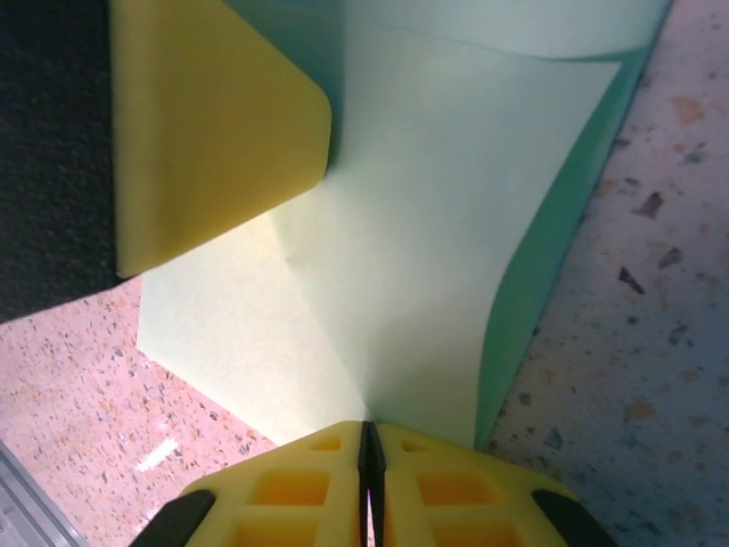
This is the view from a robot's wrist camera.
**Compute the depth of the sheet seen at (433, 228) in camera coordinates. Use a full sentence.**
The picture puts the sheet seen at (433, 228) at a depth of 0.073 m.

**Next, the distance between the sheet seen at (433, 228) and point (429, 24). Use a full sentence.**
A straight line from the sheet seen at (433, 228) to point (429, 24) would be 0.030 m long.

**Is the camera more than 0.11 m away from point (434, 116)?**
no

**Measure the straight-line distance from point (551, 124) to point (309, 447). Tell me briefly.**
The distance from point (551, 124) to point (309, 447) is 0.063 m.

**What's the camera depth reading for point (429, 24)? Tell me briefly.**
Looking through the camera, point (429, 24) is about 0.065 m away.

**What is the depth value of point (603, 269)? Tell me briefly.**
The picture puts point (603, 269) at a depth of 0.061 m.

